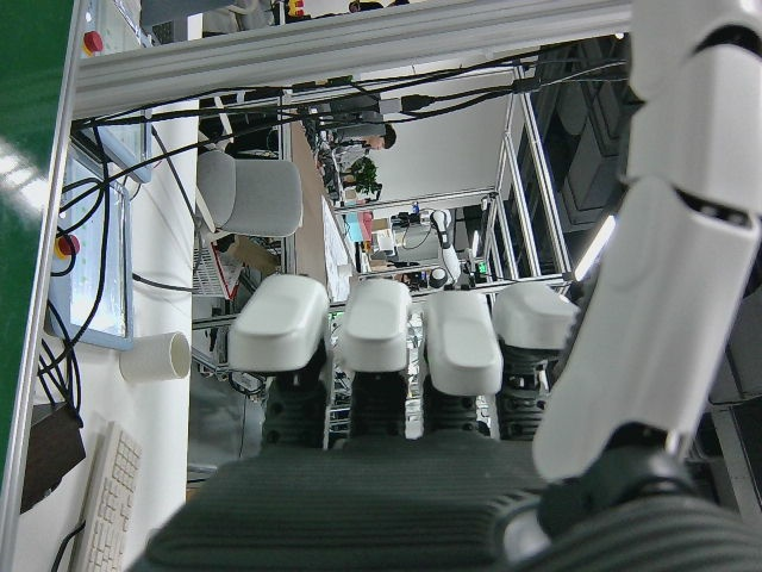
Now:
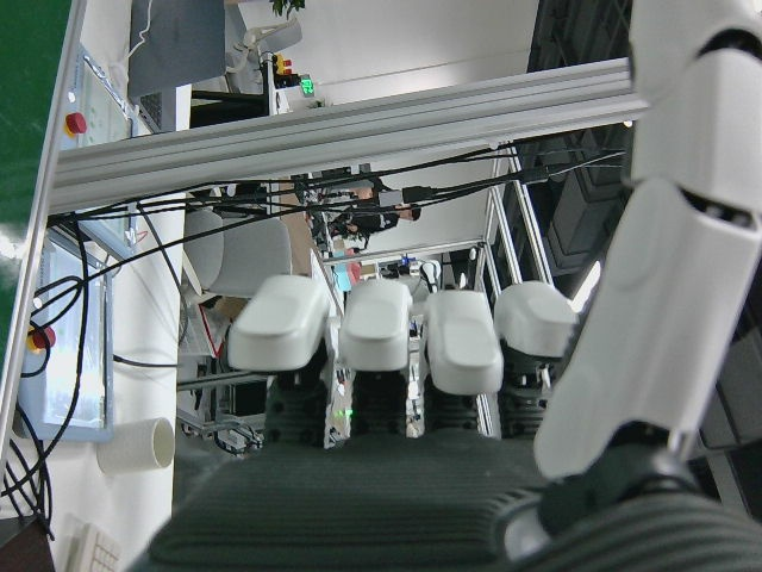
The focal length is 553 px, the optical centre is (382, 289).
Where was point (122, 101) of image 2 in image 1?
[135, 26]
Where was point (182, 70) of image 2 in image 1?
[193, 4]
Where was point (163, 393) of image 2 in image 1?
[179, 316]
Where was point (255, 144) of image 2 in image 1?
[263, 52]
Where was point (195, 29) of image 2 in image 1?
out of view
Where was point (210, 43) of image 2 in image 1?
out of view
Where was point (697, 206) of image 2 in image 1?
on the gripper
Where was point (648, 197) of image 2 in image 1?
on the gripper
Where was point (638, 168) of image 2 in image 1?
on the gripper
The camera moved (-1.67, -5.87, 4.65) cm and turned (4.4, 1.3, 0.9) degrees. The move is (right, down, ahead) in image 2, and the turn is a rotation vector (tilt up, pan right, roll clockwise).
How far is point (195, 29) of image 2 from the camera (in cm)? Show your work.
In image 1: out of view, so can't triangulate
Depth by eye ≈ 119.1 cm
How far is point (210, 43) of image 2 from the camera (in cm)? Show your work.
In image 1: out of view, so can't triangulate
Depth by eye ≈ 117.1 cm
